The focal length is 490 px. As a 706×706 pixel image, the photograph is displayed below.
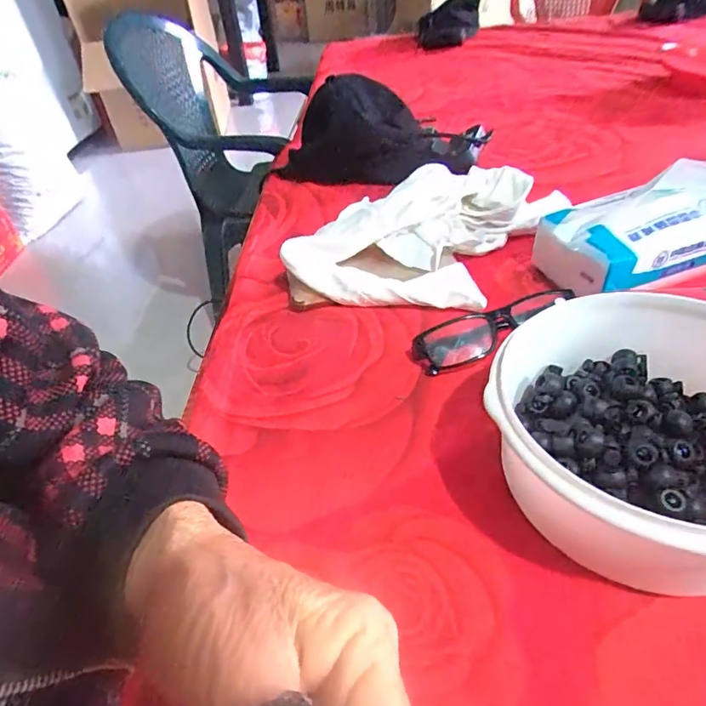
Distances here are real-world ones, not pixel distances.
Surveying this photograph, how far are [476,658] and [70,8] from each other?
107.34 inches

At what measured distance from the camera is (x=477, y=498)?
0.960 ft

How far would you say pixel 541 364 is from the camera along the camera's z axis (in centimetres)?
32.1

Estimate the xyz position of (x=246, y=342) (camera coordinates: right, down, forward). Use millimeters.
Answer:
(-91, -9, 420)

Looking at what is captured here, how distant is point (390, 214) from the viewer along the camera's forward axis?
1.558ft

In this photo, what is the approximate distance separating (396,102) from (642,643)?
0.661m

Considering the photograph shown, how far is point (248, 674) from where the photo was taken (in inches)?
5.12

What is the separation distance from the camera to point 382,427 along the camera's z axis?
13.59 inches

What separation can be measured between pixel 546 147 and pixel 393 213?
1.282ft

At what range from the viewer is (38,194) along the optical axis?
1689mm

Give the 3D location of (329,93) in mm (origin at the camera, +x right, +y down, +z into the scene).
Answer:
(-31, -349, 657)

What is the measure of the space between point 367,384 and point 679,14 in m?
1.712

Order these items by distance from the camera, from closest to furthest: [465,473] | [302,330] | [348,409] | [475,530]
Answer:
1. [475,530]
2. [465,473]
3. [348,409]
4. [302,330]

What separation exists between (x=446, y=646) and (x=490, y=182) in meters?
0.411

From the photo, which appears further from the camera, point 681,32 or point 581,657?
point 681,32

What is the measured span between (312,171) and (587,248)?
455 mm

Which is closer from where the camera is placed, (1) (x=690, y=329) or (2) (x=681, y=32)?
(1) (x=690, y=329)

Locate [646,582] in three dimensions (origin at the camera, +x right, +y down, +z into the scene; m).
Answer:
(0.137, 0.107, 0.229)

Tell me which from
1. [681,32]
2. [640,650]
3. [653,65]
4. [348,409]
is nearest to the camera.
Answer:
[640,650]

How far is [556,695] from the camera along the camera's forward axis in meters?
0.216

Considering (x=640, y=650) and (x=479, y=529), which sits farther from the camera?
(x=479, y=529)

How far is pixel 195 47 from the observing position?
1156 millimetres

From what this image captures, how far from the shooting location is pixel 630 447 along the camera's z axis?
0.881 ft
